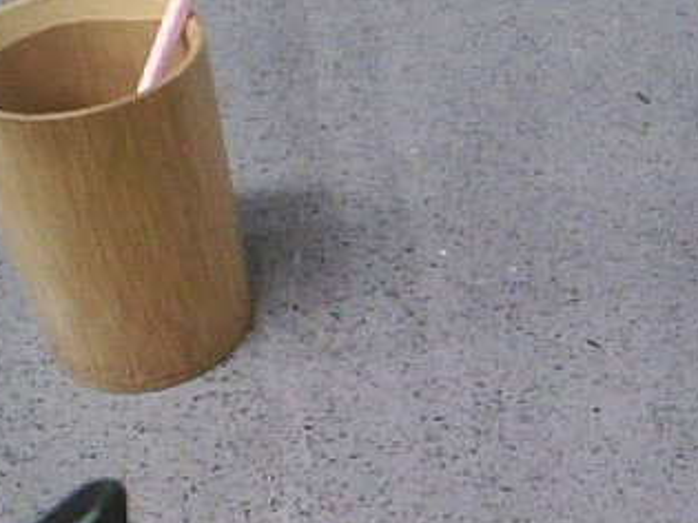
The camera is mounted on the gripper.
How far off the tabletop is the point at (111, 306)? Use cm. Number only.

4.9

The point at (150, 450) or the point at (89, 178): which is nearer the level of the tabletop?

point at (150, 450)

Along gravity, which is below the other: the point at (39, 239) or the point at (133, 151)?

point at (39, 239)

